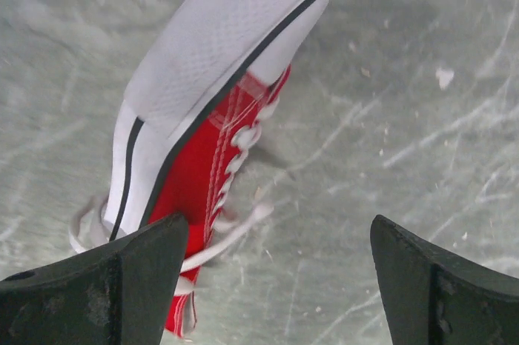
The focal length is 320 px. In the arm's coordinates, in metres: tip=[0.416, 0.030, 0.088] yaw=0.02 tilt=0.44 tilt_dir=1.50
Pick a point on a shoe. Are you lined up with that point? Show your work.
Shoe: pixel (210, 77)
Spot straight below the gripper: (278, 153)
Gap right in the picture ≈ -0.026 m
Gap up in the picture ≈ 0.063 m
Picture right, in the arm's axes = (cos(yaw), sin(yaw)) = (cos(0.02), sin(0.02)) = (1.000, 0.020)
Picture up, in the arm's axes = (-sin(yaw), cos(yaw)) = (-0.020, 1.000)
Move = gap right × picture right + gap up × picture up = -0.026 × (1.000, 0.020) + 0.063 × (-0.020, 1.000) = (-0.027, 0.062) m
New position = tip + move = (0.416, 0.030) + (-0.027, 0.062) = (0.389, 0.092) m
Length of the move = √((-0.027)² + 0.062²) = 0.068 m
Lined up (within 0.02 m)? 0.068 ≥ 0.02, so no
